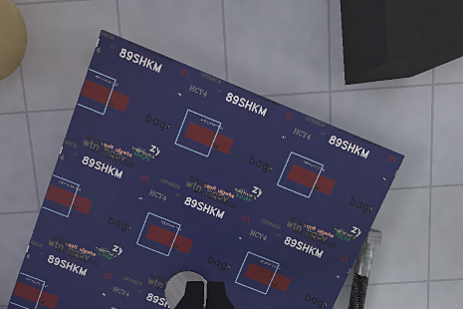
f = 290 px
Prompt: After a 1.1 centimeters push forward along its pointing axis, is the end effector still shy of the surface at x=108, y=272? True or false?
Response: true

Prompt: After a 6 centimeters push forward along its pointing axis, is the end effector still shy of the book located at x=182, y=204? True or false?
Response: false

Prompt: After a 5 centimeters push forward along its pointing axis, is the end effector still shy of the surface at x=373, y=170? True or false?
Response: false

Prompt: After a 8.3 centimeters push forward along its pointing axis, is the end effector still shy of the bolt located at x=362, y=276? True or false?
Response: false

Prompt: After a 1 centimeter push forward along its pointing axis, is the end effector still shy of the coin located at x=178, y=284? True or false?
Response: true

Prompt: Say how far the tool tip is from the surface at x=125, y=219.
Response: approximately 54 millimeters

